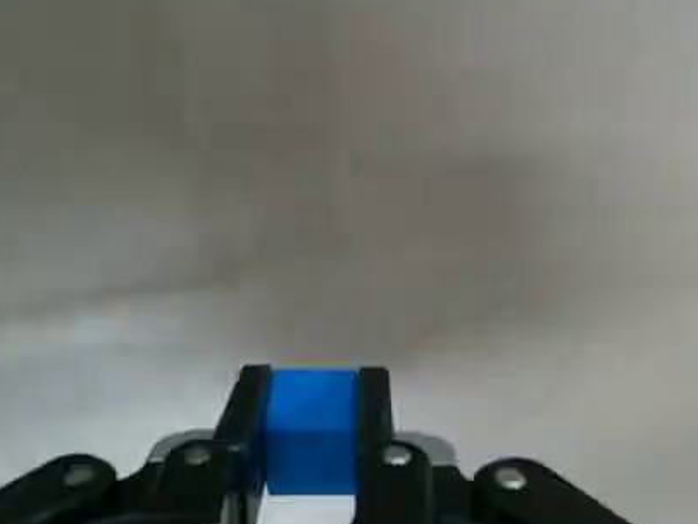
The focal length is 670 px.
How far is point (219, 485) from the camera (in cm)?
10.3
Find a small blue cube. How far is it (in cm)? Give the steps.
Location: (312, 402)
Edge pixels: (310, 371), (310, 493)
Apparent size = 493 − 371 = 122 px
True size ≈ 2.5 cm
Depth = focal length × true size / apparent size = 670 × 2.5 / 122 = 13.7 cm
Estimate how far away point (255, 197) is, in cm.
21.0
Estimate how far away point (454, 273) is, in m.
0.23
